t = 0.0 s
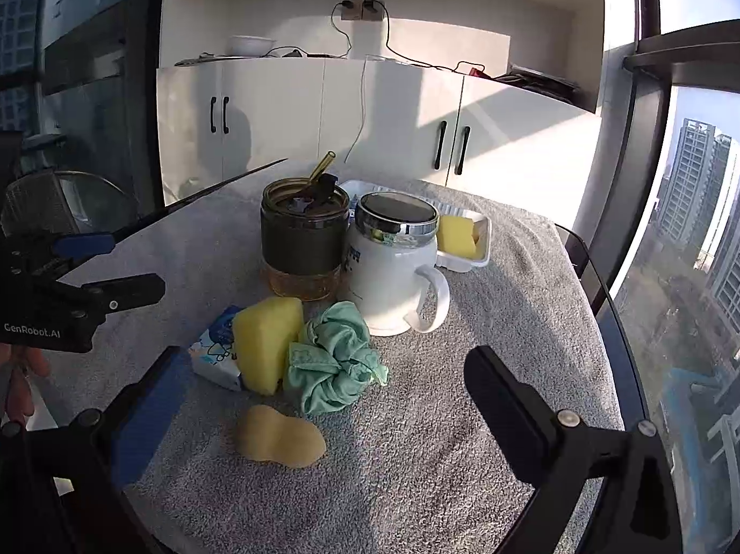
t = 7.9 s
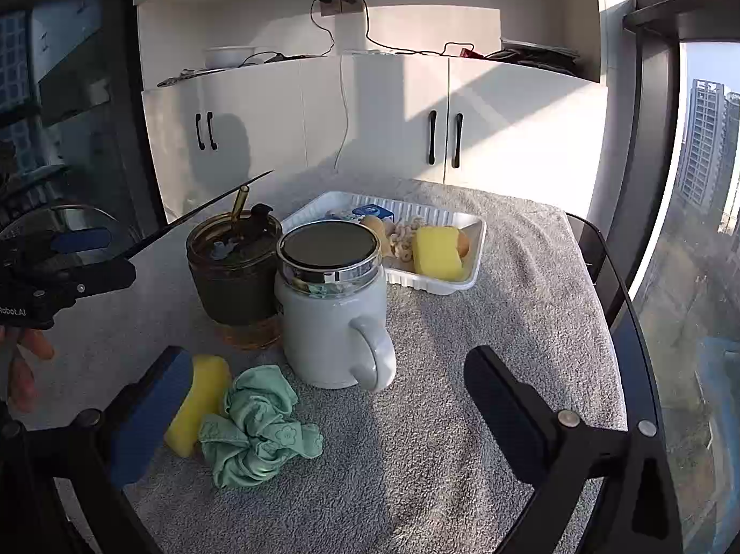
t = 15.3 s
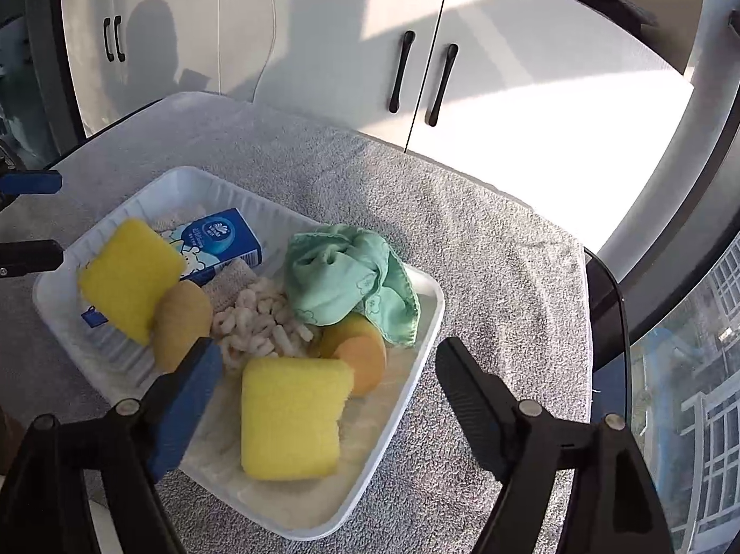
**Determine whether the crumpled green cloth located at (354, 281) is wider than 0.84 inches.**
Yes

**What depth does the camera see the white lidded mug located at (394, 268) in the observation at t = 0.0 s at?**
The camera sees the white lidded mug located at (394, 268) in the observation at t = 0.0 s at a depth of 10.8 inches.

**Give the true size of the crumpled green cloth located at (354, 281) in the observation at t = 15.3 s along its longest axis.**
The maximum extent of the crumpled green cloth located at (354, 281) in the observation at t = 15.3 s is roughly 3.5 inches.

